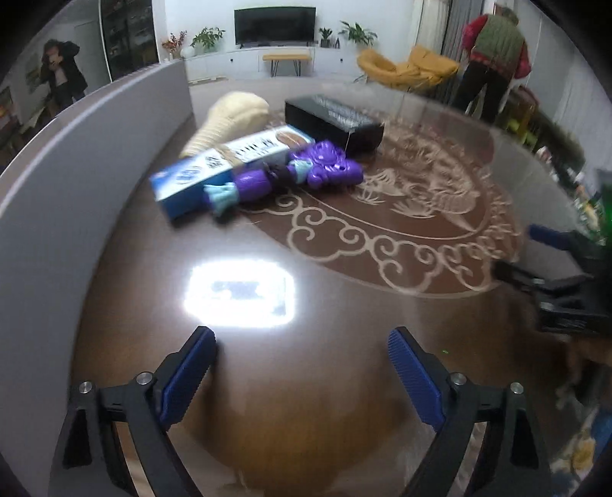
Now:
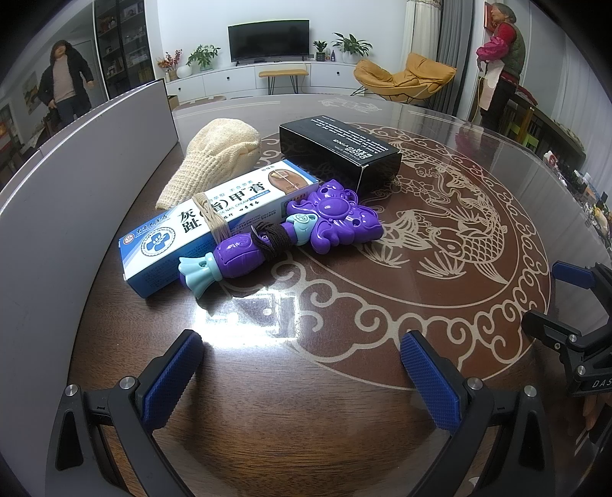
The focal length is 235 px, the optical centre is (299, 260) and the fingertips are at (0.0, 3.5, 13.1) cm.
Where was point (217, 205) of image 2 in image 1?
[235, 152]
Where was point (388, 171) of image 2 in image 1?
[373, 140]
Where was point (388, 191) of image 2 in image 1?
[372, 154]
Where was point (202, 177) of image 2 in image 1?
[222, 134]
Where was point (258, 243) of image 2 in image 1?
[269, 175]
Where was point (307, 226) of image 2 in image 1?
[305, 168]
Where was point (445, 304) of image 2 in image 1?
[414, 234]
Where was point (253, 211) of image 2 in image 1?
[264, 157]
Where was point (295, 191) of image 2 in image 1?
[296, 146]
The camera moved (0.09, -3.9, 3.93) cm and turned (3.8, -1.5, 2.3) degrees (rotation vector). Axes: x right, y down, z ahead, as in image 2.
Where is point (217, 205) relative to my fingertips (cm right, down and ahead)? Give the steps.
Match in image 1: (235, 152)
Lens distortion: too large to triangulate
Depth ≈ 14.7 cm
Right of the camera ≈ -5.5 cm
Down from the camera ≈ -3.6 cm
From the fingertips = (right, down, depth) − fingertips = (-5.5, -3.6, 14.7) − (0.0, 3.5, 13.1) = (-5.5, -7.1, 1.6) cm
Between the fingers? no
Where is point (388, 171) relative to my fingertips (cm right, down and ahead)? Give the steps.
Match in image 1: (373, 140)
Lens distortion: too large to triangulate
Depth ≈ 18.6 cm
Right of the camera ≈ 7.9 cm
Down from the camera ≈ -7.8 cm
From the fingertips = (right, down, depth) − fingertips = (7.9, -7.8, 18.6) − (0.0, 3.5, 13.1) = (7.9, -11.3, 5.5) cm
Between the fingers? no
